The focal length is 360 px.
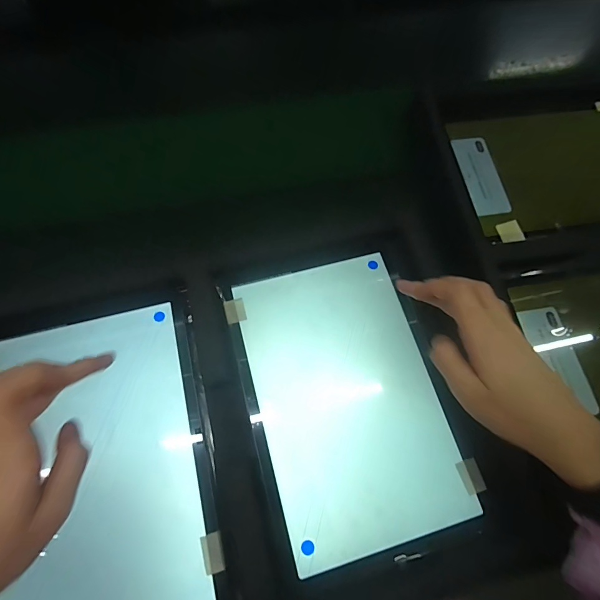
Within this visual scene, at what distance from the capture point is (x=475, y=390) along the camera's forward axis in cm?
22.3

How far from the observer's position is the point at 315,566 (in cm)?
25.9

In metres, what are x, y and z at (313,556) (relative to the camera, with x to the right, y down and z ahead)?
(0.010, 0.188, 0.261)

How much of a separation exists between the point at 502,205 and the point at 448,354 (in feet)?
0.729

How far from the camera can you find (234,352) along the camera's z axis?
0.309 metres

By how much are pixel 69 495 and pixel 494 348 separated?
0.856ft

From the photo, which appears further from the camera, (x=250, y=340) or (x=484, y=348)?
(x=250, y=340)

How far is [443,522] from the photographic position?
0.890ft

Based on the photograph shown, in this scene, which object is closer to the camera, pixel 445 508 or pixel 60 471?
pixel 60 471

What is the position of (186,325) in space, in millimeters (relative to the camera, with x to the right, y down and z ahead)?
(-101, 22, 316)

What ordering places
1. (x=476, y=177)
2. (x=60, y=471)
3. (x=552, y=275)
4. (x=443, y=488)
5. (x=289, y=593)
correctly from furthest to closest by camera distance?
(x=476, y=177), (x=552, y=275), (x=443, y=488), (x=289, y=593), (x=60, y=471)

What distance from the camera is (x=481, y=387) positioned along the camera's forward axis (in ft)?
0.723

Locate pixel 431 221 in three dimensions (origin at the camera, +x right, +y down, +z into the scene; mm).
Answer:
(132, -79, 355)

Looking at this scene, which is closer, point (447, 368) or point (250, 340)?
point (447, 368)

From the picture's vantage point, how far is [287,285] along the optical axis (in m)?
0.333

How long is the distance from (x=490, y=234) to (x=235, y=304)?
26.5 cm

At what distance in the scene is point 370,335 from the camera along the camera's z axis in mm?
322

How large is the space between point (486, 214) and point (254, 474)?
33.2 cm

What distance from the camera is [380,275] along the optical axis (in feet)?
1.120

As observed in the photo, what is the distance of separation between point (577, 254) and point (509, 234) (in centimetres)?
6.5

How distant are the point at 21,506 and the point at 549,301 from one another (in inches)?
16.44

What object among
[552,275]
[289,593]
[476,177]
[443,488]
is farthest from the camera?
[476,177]

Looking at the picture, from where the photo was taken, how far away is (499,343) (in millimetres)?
216
